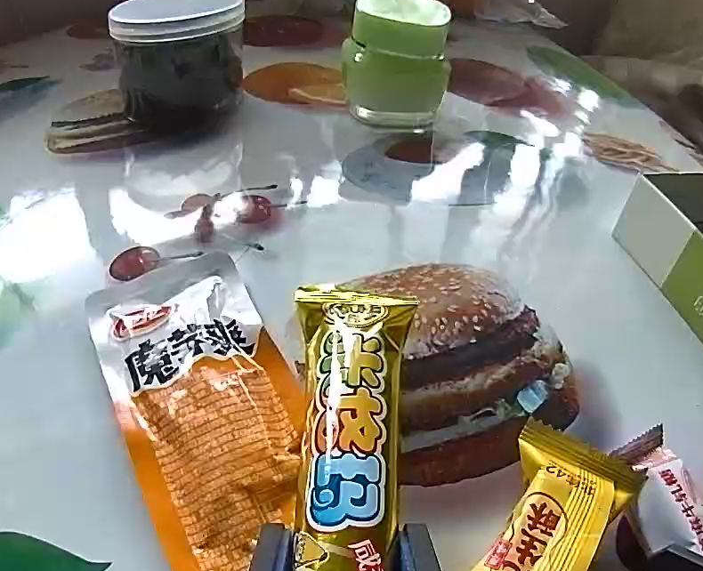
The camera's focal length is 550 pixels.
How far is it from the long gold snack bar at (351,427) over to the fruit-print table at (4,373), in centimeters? Just about 11.7cm.
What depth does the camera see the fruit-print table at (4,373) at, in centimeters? It's roughly 15.1cm from the lens.
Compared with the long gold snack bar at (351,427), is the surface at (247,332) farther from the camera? Yes
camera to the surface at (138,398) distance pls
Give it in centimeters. The camera is 14.5cm from the surface at (138,398).
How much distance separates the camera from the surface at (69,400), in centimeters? Somewhere near 14.7cm.
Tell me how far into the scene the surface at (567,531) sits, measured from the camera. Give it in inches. 4.5in.
